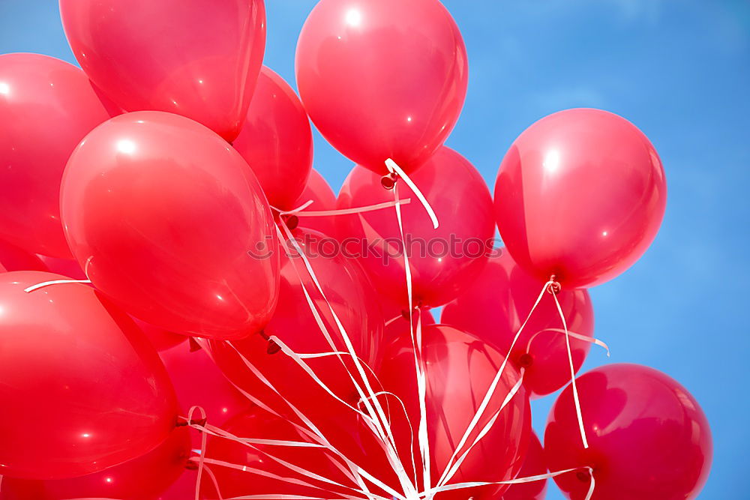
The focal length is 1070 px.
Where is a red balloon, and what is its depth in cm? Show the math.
Location: (171, 226)
Opposite edges: (92, 133), (259, 329)
Span in pixels = sqrt((259 - 92)^2 + (329 - 133)^2) = 257 px
Real span ≈ 30.0 cm
Depth = focal length * real span / span in pixels = 1070 * 30.0 / 257 = 124.9 cm
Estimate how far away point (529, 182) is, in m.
1.512
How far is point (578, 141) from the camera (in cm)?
150.7
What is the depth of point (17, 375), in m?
1.232
